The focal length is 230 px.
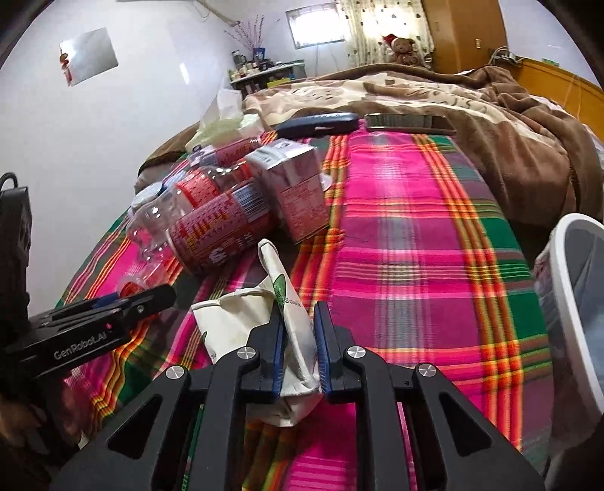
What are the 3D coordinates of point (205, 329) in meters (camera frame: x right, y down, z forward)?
(-0.052, 0.045, 0.122)

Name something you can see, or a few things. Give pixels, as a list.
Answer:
- crumpled white paper bag (260, 320)

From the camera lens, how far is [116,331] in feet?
0.298

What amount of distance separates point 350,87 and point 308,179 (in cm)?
111.3

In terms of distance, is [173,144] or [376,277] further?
[173,144]

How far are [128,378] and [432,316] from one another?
21.8 centimetres

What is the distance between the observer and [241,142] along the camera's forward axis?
0.274 metres

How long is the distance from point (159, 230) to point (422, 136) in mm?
369

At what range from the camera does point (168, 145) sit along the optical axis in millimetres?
677

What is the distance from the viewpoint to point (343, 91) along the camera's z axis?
2.902ft

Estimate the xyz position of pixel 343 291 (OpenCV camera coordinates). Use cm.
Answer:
(3.0, 2.6, 14.5)

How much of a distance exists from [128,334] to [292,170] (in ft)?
0.456

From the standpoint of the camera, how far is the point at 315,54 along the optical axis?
6.023 feet

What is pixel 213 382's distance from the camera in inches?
2.42

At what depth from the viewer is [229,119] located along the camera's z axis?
0.373 metres

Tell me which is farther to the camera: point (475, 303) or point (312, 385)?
point (475, 303)

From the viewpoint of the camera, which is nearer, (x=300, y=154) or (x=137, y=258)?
(x=300, y=154)

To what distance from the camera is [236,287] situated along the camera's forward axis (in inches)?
6.70
